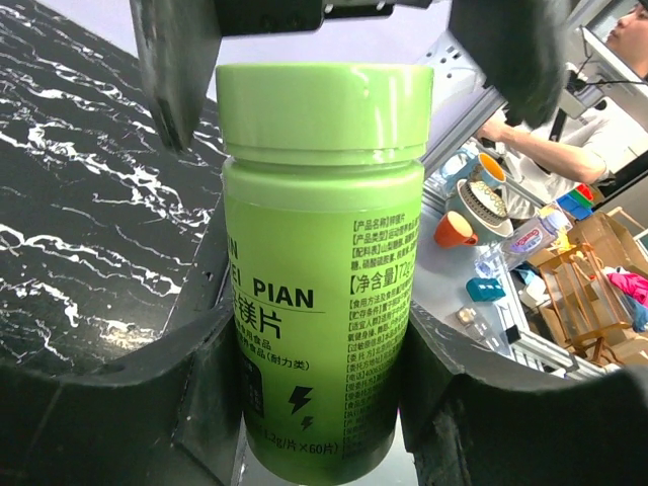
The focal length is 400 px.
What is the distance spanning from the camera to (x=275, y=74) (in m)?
0.070

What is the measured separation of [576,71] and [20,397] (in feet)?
3.206

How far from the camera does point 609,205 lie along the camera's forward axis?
3748mm

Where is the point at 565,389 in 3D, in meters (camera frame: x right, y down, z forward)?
(0.026, 0.016, 0.043)

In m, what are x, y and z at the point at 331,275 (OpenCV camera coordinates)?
(0.001, 0.006, 0.085)

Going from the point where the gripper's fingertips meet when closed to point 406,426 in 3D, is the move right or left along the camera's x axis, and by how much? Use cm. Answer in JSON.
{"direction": "right", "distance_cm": 2.6}

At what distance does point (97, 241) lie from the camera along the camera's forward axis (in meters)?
0.396

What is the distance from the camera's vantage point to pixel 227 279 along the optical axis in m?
0.460

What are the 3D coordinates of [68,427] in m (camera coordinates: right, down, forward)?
(-0.031, 0.022, 0.047)

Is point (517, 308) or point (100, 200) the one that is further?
point (517, 308)

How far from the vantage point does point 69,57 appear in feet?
1.753

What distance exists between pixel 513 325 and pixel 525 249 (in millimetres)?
143

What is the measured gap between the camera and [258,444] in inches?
4.46

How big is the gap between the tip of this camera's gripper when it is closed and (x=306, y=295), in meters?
0.063

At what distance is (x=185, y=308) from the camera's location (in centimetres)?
40.7

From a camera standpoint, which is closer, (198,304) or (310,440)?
(310,440)

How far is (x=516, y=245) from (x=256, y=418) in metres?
0.738

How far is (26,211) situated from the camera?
0.375 m

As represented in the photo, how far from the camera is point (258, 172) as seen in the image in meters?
0.081

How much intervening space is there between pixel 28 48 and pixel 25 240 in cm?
30.9

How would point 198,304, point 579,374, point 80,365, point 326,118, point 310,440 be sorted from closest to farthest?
1. point 326,118
2. point 310,440
3. point 80,365
4. point 198,304
5. point 579,374

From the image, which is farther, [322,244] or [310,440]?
[310,440]

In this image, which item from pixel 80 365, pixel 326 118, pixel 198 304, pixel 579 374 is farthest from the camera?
pixel 579 374

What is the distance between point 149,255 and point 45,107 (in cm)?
22.9

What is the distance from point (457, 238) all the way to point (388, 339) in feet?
2.232

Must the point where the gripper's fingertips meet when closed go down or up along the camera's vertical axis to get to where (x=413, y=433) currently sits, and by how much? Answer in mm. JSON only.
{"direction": "down", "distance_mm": 32}

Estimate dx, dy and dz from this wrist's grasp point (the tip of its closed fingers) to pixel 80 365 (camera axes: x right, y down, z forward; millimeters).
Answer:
(-200, 78, 173)
